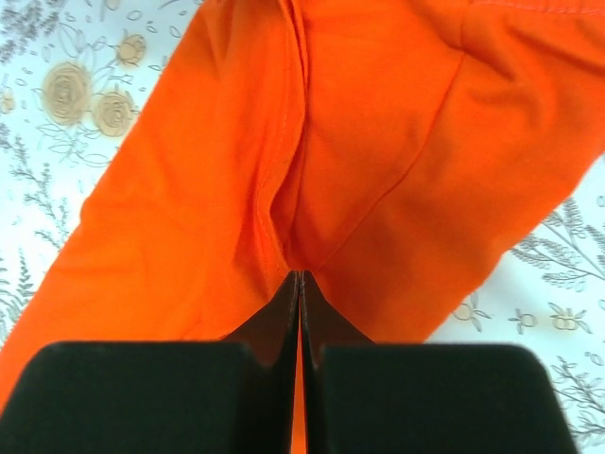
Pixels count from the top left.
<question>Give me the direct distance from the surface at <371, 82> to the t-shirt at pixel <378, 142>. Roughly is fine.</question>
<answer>about 26 millimetres</answer>
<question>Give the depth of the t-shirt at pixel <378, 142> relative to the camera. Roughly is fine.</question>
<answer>about 164 millimetres</answer>
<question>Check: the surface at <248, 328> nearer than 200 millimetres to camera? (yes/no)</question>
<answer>yes</answer>
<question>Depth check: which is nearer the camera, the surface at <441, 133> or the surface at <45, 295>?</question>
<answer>the surface at <441, 133></answer>
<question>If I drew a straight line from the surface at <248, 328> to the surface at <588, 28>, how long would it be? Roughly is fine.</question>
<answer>about 161 millimetres</answer>
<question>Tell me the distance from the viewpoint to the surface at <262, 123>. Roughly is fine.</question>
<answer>about 176 millimetres</answer>
